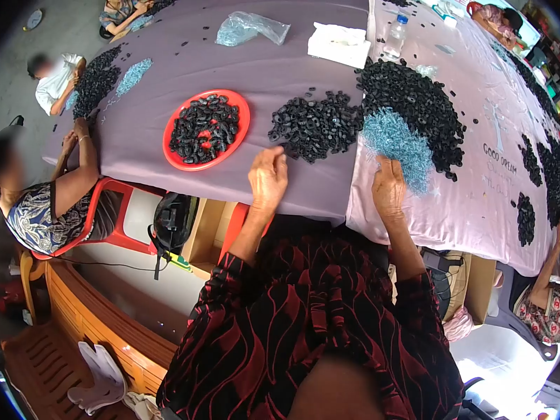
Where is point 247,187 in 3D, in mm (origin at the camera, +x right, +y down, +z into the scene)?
(-70, -47, 456)

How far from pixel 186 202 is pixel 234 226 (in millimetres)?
591

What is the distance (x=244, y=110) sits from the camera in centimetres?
46.2

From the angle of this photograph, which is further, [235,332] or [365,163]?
[365,163]

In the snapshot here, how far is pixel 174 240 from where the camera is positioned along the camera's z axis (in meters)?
0.902

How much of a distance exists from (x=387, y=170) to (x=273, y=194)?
8.83 inches

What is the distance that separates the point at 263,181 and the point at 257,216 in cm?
6.6

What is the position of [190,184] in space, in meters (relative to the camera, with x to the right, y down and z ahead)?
(-0.206, -0.059, 0.462)

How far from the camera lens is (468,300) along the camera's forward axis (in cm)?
58.4

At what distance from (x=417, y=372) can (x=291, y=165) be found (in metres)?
0.424

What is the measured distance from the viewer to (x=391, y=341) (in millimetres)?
202

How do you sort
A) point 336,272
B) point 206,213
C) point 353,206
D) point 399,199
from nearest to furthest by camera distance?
point 336,272 < point 399,199 < point 353,206 < point 206,213

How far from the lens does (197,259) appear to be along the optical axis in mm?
902

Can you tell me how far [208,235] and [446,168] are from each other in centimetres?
93.2

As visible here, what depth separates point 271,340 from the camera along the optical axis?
21.1 cm

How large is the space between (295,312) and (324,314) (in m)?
0.040

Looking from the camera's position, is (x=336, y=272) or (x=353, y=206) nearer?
(x=336, y=272)

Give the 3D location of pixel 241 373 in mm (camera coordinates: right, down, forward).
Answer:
(-41, 162, 167)

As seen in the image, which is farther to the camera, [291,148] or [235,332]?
[291,148]

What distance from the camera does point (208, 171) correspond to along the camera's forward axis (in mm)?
455

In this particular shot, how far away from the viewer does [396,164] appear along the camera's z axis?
0.382 metres

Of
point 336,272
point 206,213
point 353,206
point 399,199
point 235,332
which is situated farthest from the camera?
point 206,213

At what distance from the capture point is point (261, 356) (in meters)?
0.189
